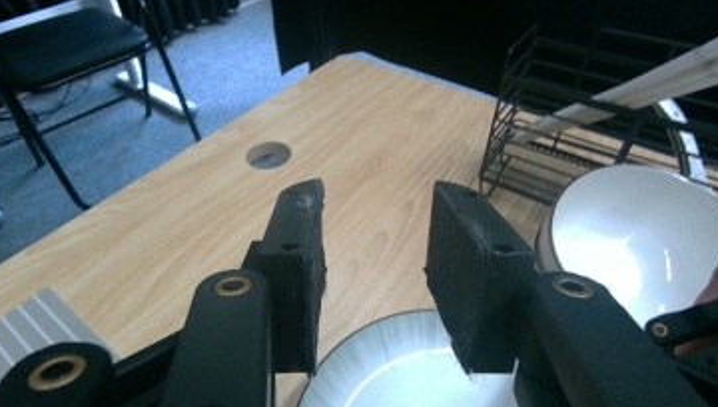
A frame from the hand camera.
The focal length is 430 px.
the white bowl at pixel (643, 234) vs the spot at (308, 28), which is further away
the spot at (308, 28)
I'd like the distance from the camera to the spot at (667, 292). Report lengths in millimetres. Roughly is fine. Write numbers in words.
two hundred seventy-nine millimetres
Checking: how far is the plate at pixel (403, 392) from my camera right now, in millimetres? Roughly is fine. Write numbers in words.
two hundred seventy-seven millimetres
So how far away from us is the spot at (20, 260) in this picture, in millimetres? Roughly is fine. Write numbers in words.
three hundred sixty-five millimetres
